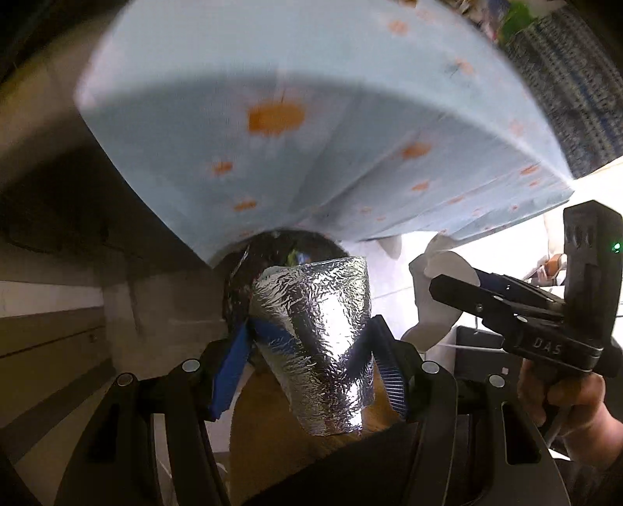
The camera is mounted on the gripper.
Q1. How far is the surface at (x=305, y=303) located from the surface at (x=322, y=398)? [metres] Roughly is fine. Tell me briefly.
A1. ~0.04 m

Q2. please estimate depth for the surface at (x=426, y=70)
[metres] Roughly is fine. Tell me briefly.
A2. Roughly 0.09 m.

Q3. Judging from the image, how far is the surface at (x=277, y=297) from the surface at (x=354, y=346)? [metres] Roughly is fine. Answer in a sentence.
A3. My estimate is 0.04 m.

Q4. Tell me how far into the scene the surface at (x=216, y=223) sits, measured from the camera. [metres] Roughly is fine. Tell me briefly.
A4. About 0.23 m from the camera.

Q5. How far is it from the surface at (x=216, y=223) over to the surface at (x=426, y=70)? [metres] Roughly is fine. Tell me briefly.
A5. Just about 0.23 m.

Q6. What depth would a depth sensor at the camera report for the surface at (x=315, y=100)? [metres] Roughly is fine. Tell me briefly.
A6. Roughly 0.08 m.

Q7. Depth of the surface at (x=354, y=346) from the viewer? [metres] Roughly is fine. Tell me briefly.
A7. 0.10 m.

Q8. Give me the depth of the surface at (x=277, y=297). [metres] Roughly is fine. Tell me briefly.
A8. About 0.10 m.

